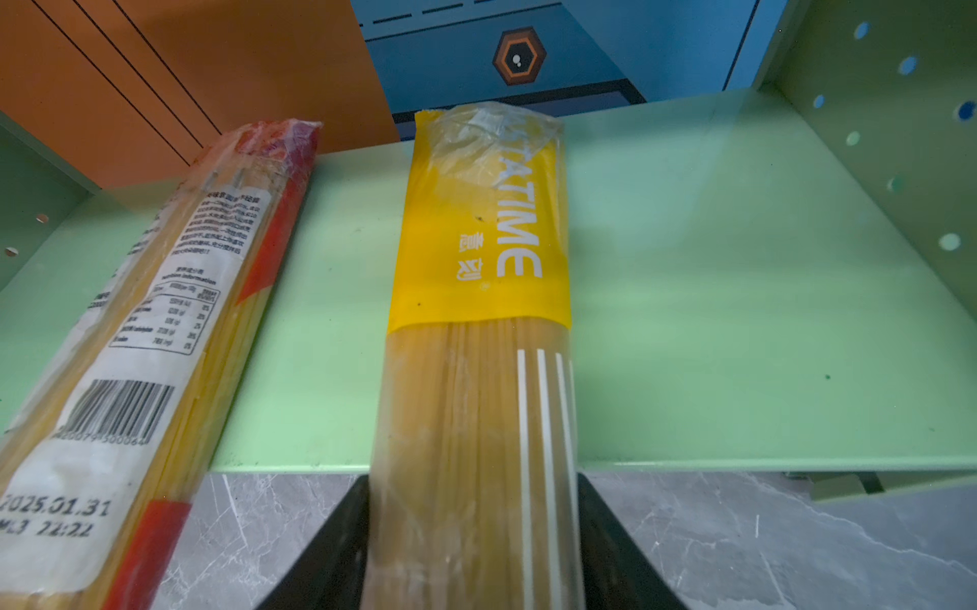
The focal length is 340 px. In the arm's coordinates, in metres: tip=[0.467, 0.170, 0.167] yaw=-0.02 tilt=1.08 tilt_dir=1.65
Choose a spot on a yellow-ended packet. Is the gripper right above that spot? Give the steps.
Yellow-ended packet: at (476, 238)
Spot straight below the gripper: (471, 490)
Error right in the image ~ 0.003 m
Error up in the image ~ 0.079 m
Image right, in the arm's axes = (cos(yaw), sin(yaw)) = (cos(-0.02), sin(-0.02)) = (1.000, -0.020)
Image up, in the arm's axes = (-sin(yaw), cos(yaw)) = (0.020, 1.000)
Move = error right * image right + error up * image up = 0.003 * (1.000, -0.020) + 0.079 * (0.020, 1.000) = (0.005, 0.079) m
New position = tip + move = (0.467, 0.170) + (0.005, 0.079) = (0.472, 0.249) m
Distance to move = sqrt(0.005**2 + 0.079**2) = 0.079 m
Lined up (within 0.02 m)? 0.079 >= 0.02, so no
